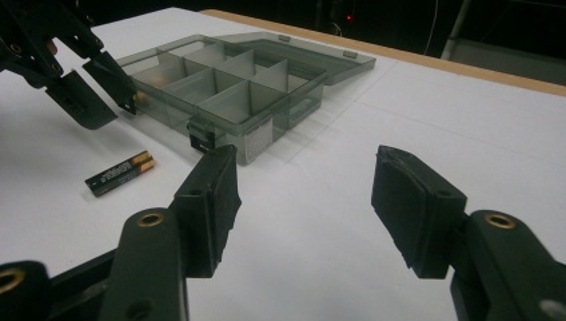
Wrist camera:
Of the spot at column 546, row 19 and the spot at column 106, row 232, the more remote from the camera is the spot at column 546, row 19.
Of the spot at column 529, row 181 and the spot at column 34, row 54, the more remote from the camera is the spot at column 529, row 181.
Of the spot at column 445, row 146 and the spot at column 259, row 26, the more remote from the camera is the spot at column 259, row 26.
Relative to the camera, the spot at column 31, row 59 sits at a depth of 194 millimetres.
